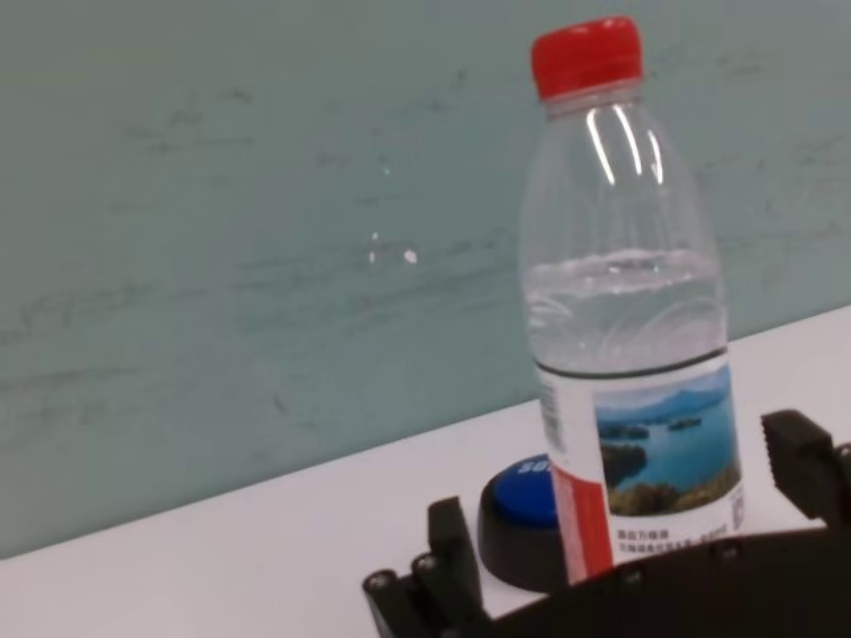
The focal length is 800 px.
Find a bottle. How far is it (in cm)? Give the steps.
Location: (618, 258)
Edge pixels: (525, 311), (720, 278)
Size in pixels = √((720 - 525)² + (311 - 278)²) = 198 px
True size ≈ 6.0 cm
Distance from the camera = focal length · true size / size in pixels = 800 · 6.0 / 198 = 24.2 cm
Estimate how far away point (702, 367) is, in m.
0.24
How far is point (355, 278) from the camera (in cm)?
52.2
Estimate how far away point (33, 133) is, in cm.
43.9
